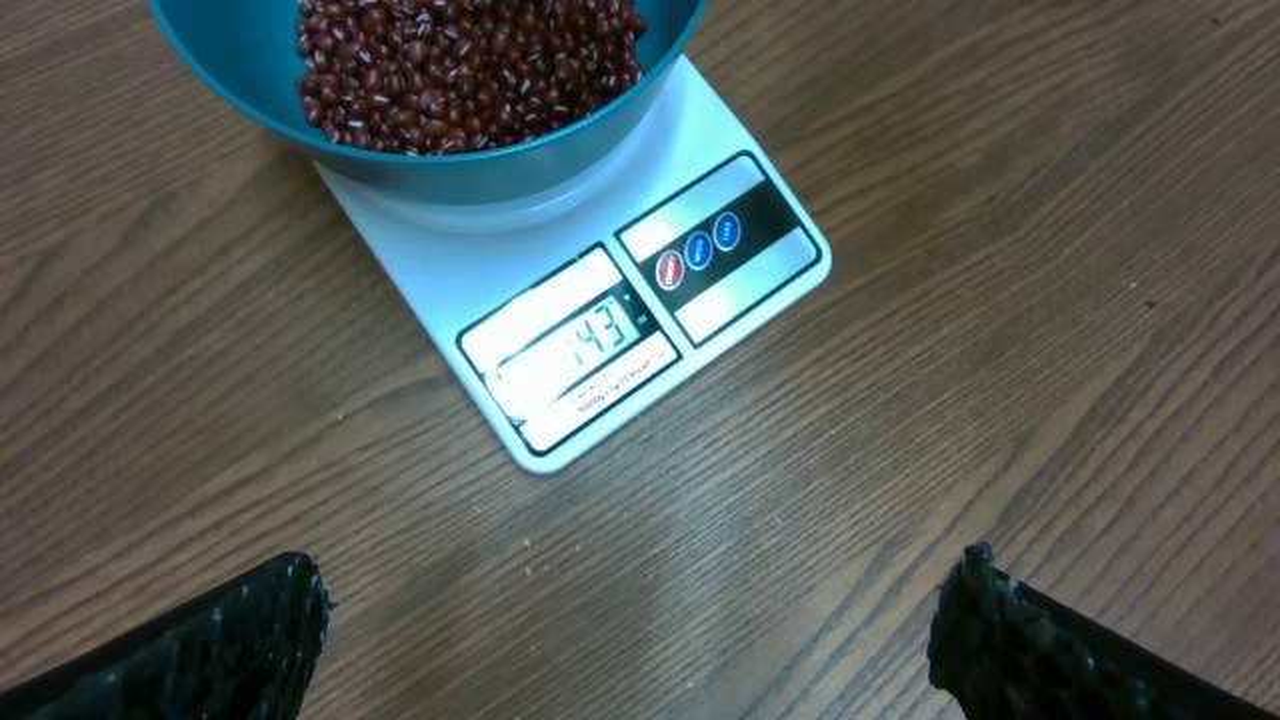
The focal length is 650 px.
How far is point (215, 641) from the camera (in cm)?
7.3
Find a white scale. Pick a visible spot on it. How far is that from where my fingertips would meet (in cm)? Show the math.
Where the fingertips would meet: pixel (635, 591), depth: about 9.5 cm
White scale: pixel (585, 289), depth: about 24.9 cm
Forward = object depth - fingertip depth = 24.9 - 9.5 = 15.4 cm
Right of the fingertips: about -2.1 cm
Down from the fingertips: about -6.2 cm
Straight-line distance = sqrt(forward^2 + right^2 + down^2) = sqrt(15.4^2 + (-2.1)^2 + (-6.2)^2) = 16.7 cm
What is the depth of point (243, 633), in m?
0.077
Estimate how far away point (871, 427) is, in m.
0.265
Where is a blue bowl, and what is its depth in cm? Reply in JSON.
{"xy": [233, 37], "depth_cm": 20.4}
